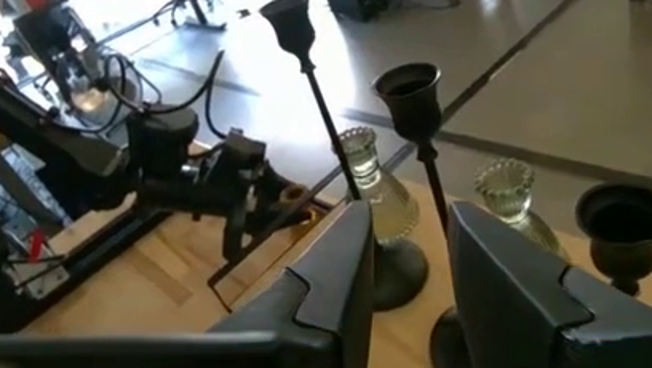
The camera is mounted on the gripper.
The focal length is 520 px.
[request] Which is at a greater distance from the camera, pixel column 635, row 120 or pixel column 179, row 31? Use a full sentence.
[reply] Of pixel column 635, row 120 and pixel column 179, row 31, the one with the larger depth is pixel column 179, row 31.
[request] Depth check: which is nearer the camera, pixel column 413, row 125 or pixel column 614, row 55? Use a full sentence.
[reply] Of pixel column 413, row 125 and pixel column 614, row 55, nearest the camera position is pixel column 413, row 125.
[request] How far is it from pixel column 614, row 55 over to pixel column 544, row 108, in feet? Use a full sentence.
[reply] The vector from pixel column 614, row 55 to pixel column 544, row 108 has a length of 1.6 ft.
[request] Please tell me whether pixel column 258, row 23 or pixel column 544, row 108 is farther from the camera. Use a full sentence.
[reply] Seen from the camera, of pixel column 258, row 23 and pixel column 544, row 108 the further one is pixel column 258, row 23.
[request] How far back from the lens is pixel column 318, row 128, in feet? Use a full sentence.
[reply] Pixel column 318, row 128 lies at roughly 8.8 ft from the camera.
